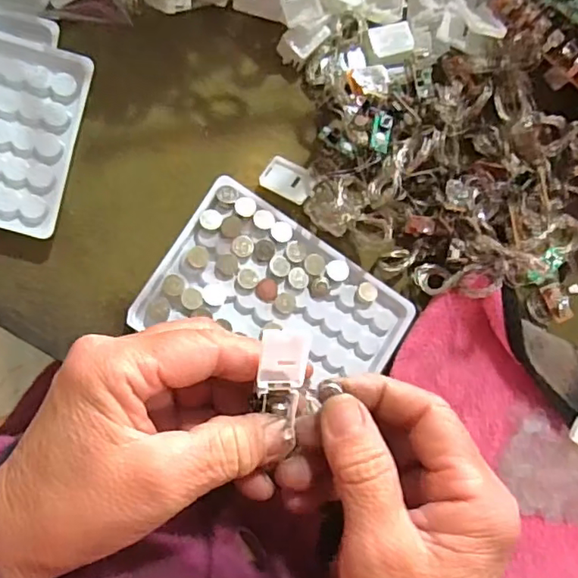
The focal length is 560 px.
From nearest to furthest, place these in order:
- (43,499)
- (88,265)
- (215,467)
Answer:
(43,499) < (215,467) < (88,265)

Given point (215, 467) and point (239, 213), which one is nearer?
point (215, 467)

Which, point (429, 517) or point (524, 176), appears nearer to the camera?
point (429, 517)

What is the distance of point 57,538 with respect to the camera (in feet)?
0.593

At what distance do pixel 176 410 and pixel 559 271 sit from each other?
0.237m

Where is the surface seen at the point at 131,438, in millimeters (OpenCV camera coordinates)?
(-57, 54, 196)

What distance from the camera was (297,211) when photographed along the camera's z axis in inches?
12.36

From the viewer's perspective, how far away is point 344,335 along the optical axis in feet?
1.008

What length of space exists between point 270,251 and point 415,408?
11.7 cm

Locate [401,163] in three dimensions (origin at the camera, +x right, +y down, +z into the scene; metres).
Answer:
(0.056, -0.062, 0.293)

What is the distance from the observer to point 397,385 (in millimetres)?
235

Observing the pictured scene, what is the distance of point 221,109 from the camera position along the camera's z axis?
0.312 meters

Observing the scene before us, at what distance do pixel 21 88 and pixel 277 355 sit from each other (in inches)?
7.41

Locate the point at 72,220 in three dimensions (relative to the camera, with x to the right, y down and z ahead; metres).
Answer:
(-0.111, -0.035, 0.288)

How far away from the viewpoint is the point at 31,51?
0.284 meters

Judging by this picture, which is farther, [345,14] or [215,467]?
[345,14]

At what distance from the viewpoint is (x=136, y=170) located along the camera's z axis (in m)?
0.301

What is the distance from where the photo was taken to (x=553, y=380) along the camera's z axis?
0.323 metres

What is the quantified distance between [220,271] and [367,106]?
10.8 centimetres

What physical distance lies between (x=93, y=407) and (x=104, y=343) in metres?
0.024

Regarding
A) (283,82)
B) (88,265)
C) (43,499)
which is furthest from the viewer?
(283,82)

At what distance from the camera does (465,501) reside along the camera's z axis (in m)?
0.210

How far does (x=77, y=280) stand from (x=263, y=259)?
97 millimetres
